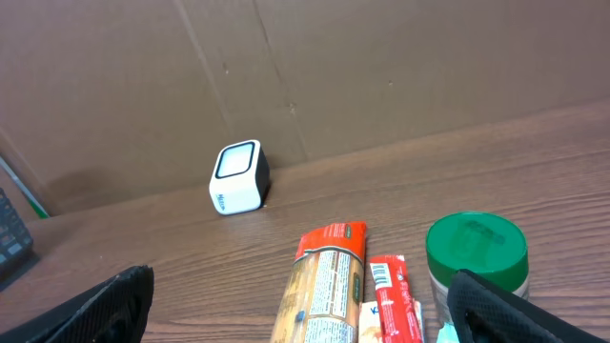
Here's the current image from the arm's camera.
> Give the horizontal offset in the image from the fingertips to the green lid at 475,242.
Right: 0.124m
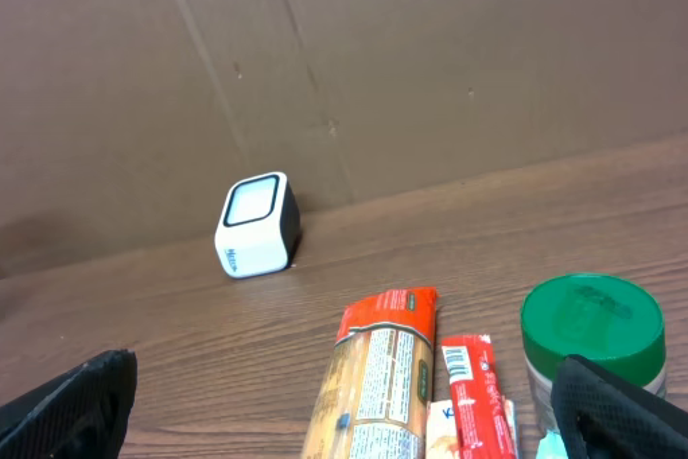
> Give the horizontal offset in the image from the fingertips to the green lid at 590,316.
Right: 0.124m
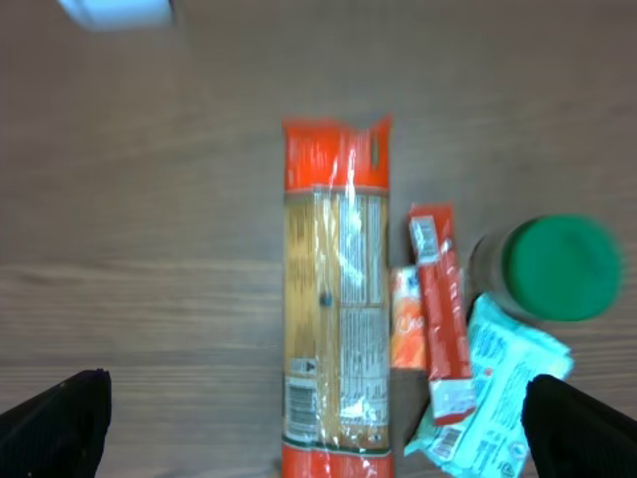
> Give the horizontal offset in the image from the fingertips to the teal packet at 478,449.
Right: 0.113m
